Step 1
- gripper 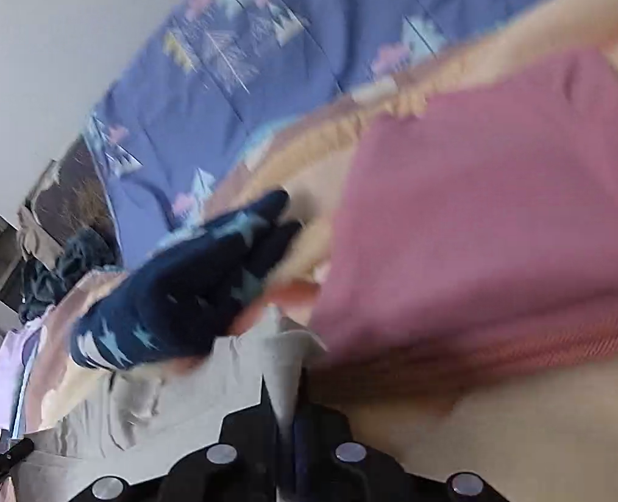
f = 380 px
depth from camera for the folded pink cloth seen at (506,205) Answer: Roughly 14.2 cm.
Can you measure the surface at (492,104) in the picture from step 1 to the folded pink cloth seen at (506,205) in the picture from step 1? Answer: Roughly 13.4 cm.
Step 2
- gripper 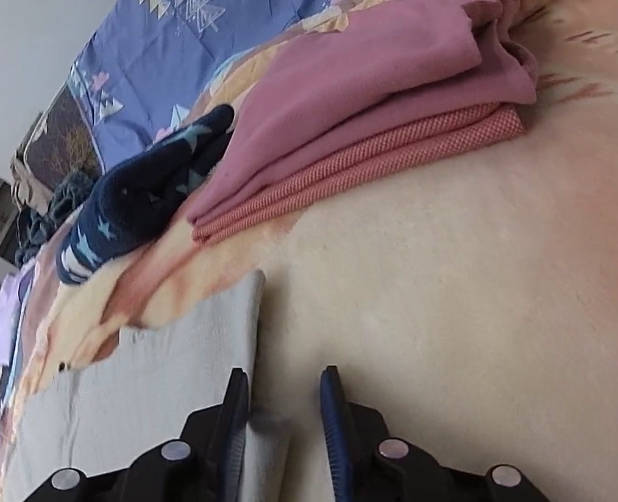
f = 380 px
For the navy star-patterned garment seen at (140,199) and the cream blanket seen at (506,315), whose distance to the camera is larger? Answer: The navy star-patterned garment.
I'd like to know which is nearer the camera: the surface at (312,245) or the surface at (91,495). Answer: The surface at (91,495).
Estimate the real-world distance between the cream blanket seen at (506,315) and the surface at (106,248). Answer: Roughly 38.0 cm.
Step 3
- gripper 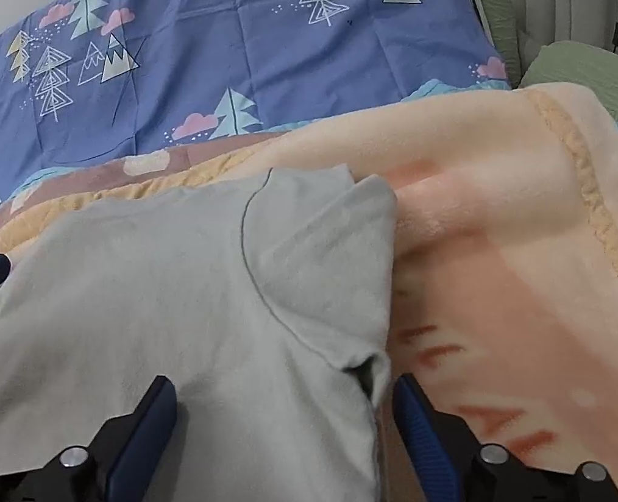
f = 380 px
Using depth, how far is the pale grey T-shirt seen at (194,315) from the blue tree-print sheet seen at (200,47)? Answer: Roughly 67.5 cm.
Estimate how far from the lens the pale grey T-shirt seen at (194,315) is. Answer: Roughly 14.0 cm.
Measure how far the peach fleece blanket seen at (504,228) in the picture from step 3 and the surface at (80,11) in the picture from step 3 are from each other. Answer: Roughly 87.7 cm.
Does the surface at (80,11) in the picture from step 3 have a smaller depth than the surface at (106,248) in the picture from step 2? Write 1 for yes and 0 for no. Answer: 0
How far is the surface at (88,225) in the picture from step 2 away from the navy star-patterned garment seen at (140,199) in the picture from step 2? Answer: Roughly 9.5 cm.
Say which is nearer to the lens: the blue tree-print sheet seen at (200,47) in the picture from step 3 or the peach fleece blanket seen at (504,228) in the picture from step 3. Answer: The peach fleece blanket.
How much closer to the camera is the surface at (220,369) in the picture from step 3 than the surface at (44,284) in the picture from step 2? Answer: 60.2 cm.
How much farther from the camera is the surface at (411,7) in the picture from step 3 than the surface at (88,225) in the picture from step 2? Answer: 26.9 cm.
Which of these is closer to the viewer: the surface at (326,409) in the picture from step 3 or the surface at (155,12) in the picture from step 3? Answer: The surface at (326,409) in the picture from step 3.
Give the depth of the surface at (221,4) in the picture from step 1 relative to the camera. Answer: Roughly 71.9 cm.
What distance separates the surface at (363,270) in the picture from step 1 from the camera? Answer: Roughly 17.9 cm.
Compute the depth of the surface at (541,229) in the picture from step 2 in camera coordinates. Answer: Roughly 9.6 cm.
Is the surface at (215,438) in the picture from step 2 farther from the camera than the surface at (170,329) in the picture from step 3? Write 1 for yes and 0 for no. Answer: 0
